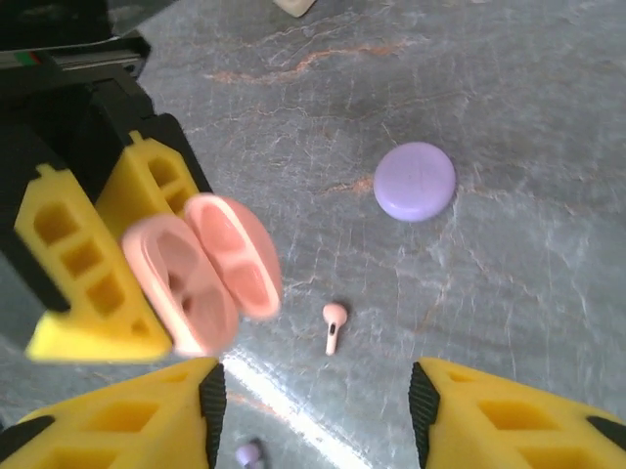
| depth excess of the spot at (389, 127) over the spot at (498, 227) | 4 cm |
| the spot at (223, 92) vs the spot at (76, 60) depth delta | 21 cm |
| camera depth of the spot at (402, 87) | 26 cm |
